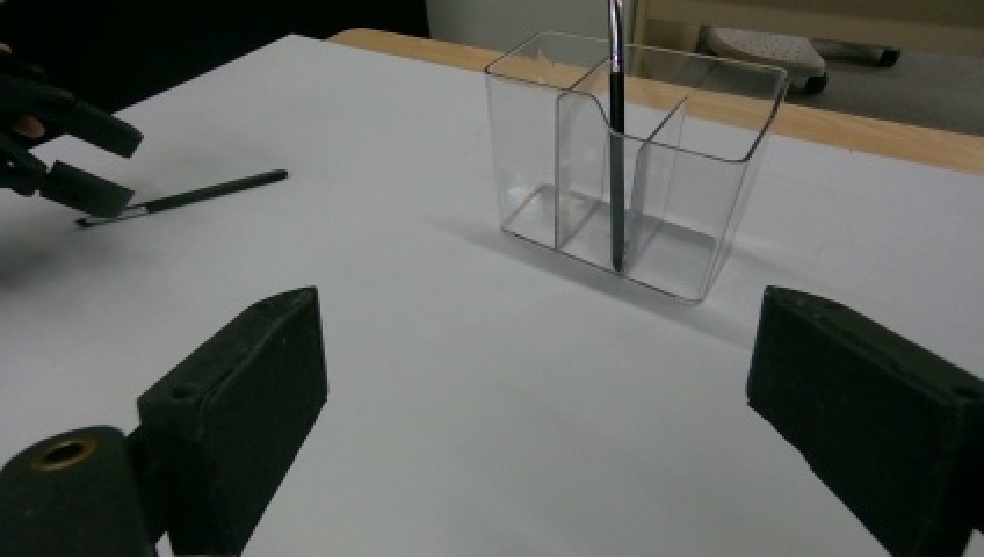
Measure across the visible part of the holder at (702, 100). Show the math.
Actual size: about 11.2 cm
Opposite edges: (574, 255), (646, 47)
Apparent size = sqrt((646 - 574)^2 + (255 - 47)^2) = 220 px
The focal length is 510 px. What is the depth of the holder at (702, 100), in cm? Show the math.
Depth = focal length * actual size / apparent size = 510 * 11.2 / 220 = 26.0 cm
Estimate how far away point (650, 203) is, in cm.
23.2
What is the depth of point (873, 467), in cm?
7.3
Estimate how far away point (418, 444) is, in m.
0.22
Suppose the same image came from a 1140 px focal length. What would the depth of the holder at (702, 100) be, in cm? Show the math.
Depth = focal length * actual size / apparent size = 1140 * 11.2 / 220 = 58.0 cm
